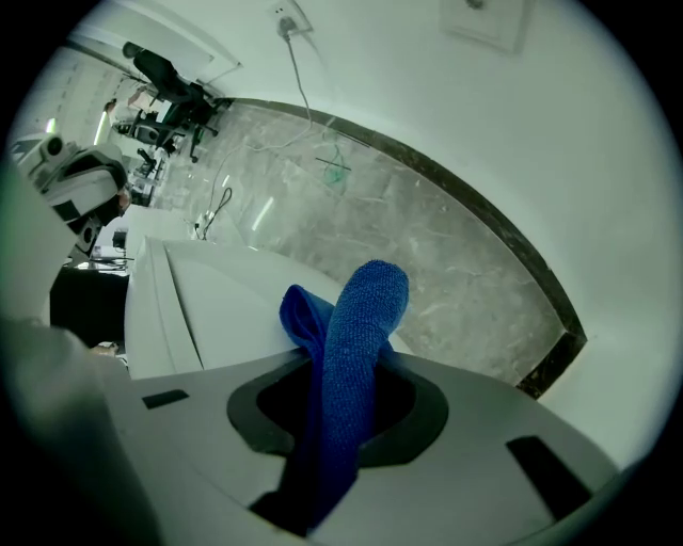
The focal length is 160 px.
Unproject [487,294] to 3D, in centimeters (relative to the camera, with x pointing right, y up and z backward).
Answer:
(37.7, -6.4, -33.1)

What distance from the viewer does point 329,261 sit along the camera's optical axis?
50.5 cm

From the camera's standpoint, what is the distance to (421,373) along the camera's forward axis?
0.06m

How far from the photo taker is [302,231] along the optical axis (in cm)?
54.4

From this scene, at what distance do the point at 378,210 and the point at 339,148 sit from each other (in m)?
0.28

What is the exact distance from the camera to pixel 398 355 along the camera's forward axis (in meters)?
0.08

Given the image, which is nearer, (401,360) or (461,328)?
(401,360)

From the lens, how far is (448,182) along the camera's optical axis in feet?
1.06

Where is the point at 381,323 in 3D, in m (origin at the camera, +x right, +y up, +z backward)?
(0.023, -0.031, -0.090)

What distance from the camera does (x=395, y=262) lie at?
42.6 cm

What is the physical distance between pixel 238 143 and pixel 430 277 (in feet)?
4.02

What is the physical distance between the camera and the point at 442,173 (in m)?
0.31

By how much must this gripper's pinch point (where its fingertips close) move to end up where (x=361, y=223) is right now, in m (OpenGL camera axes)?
(0.066, 0.191, -0.356)

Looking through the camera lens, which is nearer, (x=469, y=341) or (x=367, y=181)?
(x=469, y=341)

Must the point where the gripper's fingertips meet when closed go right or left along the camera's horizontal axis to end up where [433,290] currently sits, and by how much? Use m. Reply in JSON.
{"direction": "right", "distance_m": 0.250}

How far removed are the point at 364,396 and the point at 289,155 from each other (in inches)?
30.31

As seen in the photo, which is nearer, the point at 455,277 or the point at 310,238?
the point at 455,277

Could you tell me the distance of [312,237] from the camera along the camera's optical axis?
52.9cm

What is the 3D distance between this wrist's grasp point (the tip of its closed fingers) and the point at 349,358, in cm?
3.3

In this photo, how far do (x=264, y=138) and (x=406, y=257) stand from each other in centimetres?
88.4

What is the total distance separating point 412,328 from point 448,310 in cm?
10.9

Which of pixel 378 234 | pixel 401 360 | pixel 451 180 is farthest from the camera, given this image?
pixel 378 234

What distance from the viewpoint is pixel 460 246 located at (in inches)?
14.10

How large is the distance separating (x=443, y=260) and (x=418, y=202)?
171mm

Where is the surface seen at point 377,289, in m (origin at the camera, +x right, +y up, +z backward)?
(0.022, -0.012, -0.097)

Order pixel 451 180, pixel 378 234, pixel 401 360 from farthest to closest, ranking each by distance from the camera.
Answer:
pixel 378 234, pixel 451 180, pixel 401 360

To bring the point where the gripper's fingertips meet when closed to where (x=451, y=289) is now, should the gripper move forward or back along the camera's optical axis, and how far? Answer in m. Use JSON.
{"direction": "forward", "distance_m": 0.263}
